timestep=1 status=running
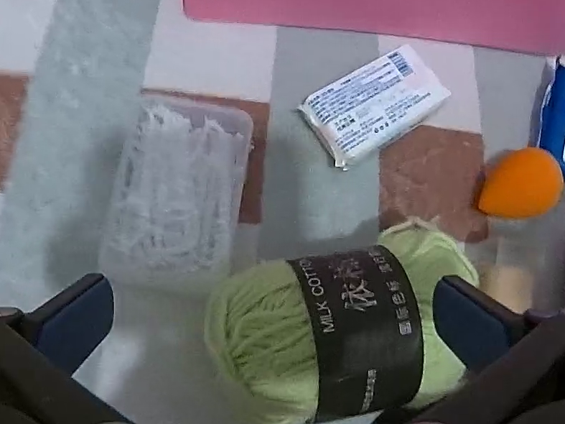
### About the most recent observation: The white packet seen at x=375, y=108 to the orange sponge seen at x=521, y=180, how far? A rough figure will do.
The distance from the white packet seen at x=375, y=108 to the orange sponge seen at x=521, y=180 is 9 centimeters.

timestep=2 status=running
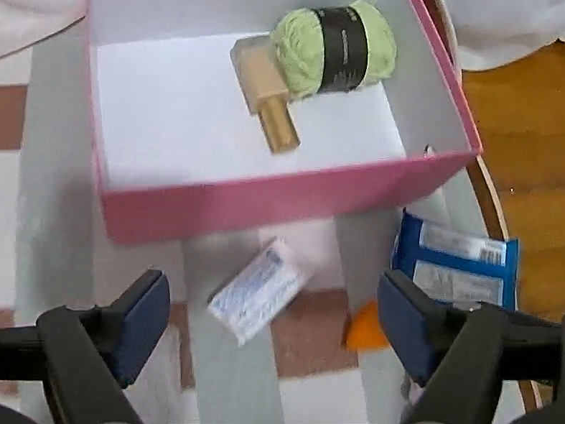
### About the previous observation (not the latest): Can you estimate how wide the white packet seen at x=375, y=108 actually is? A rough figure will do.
For the white packet seen at x=375, y=108, the width is 4 centimeters.

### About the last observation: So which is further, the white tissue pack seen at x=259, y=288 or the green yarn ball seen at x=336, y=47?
Between the white tissue pack seen at x=259, y=288 and the green yarn ball seen at x=336, y=47, the greater distance from the camera belongs to the green yarn ball.

